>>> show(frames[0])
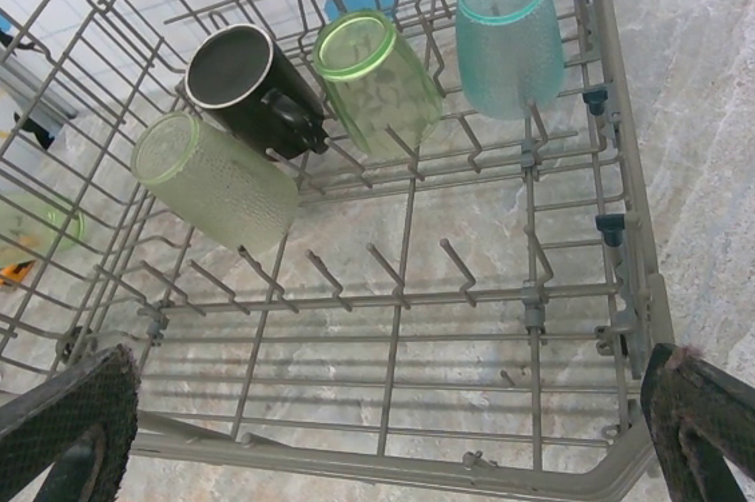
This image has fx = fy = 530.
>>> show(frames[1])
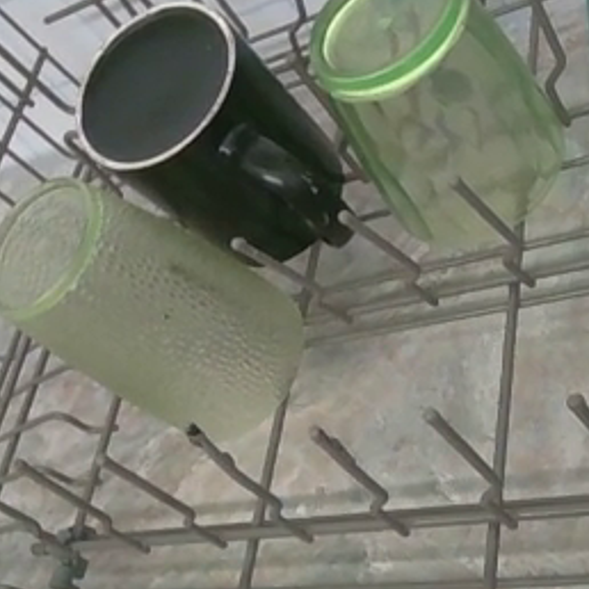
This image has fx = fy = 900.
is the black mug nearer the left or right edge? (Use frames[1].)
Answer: Left.
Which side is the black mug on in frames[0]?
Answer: Left.
